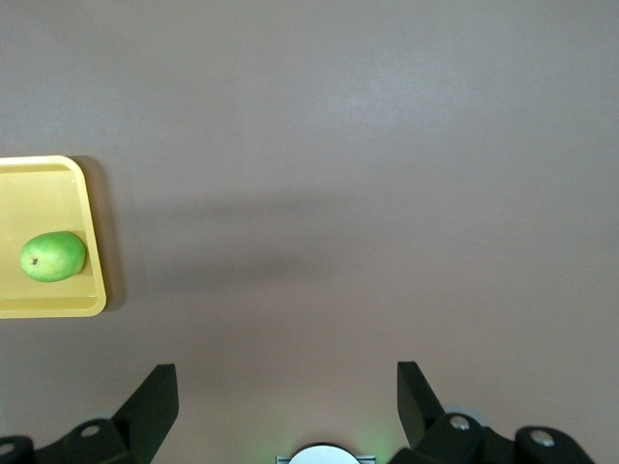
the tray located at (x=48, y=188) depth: 596 millimetres
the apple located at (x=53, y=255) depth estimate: 558 millimetres
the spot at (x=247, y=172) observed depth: 569 millimetres
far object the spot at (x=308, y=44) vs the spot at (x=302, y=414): the spot at (x=302, y=414)
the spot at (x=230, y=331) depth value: 636 millimetres
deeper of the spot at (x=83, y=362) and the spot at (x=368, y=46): the spot at (x=83, y=362)
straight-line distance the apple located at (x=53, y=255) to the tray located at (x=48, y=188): 117 millimetres
